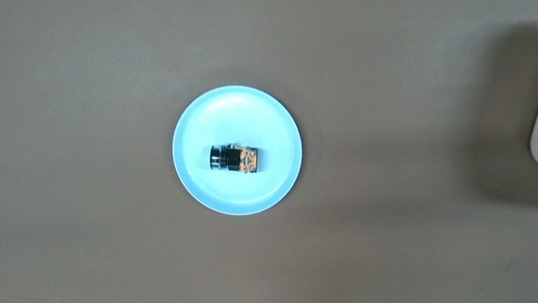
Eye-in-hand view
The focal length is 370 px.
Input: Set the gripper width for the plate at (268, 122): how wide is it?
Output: 18.5 centimetres
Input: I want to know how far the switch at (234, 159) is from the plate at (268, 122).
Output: 7.4 centimetres
